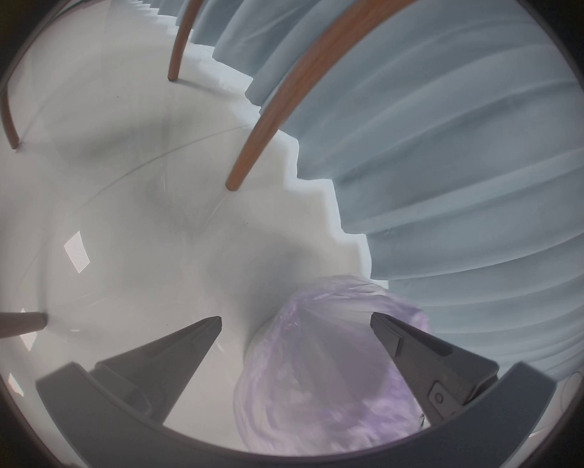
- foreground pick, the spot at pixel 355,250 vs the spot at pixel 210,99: The spot at pixel 210,99.
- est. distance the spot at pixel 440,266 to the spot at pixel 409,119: 354 millimetres.
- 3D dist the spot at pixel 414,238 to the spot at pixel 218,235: 497 millimetres.
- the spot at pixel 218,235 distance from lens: 271 millimetres.
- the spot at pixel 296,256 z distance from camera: 363 millimetres.
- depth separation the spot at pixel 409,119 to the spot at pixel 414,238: 184 millimetres.
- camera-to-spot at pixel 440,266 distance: 322 millimetres.
